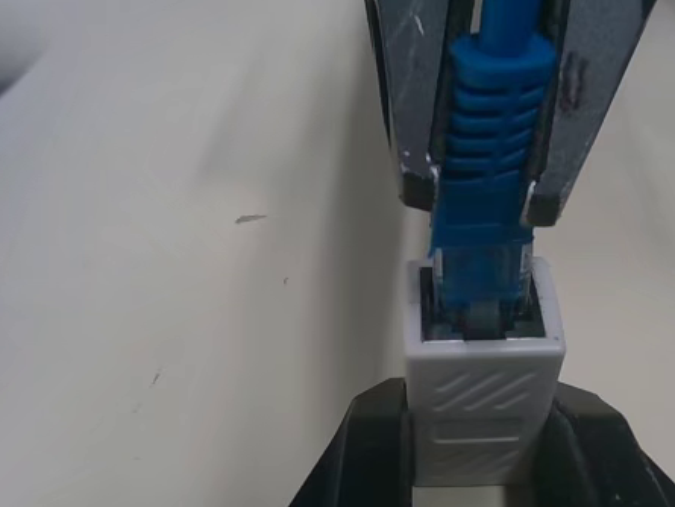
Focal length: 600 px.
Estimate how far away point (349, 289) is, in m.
0.128
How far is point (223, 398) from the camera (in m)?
0.109
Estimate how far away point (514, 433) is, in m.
0.084
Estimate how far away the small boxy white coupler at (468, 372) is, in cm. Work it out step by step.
Physical span ≈ 1.9 cm
Edges: (406, 374), (558, 370)
Span in pixels = sqrt((558 - 406)^2 + (374 - 370)^2) = 152 px
Depth = focal length * physical span / span in pixels = 600 * 1.9 / 152 = 7.5 cm
